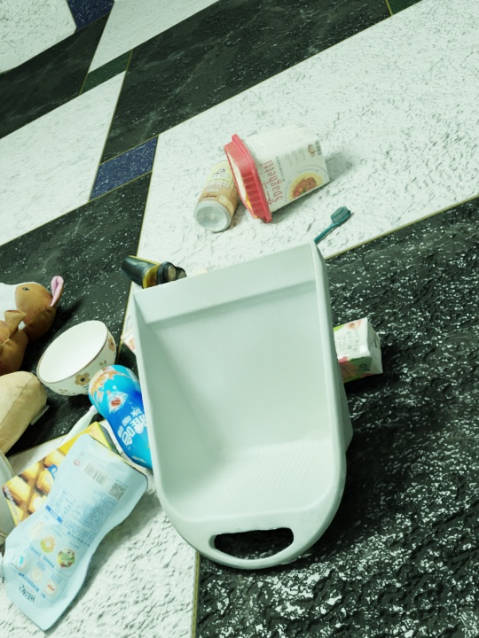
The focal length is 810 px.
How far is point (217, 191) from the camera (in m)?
1.232
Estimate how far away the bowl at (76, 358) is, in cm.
110.7
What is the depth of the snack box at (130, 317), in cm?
111.1
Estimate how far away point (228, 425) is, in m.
0.706
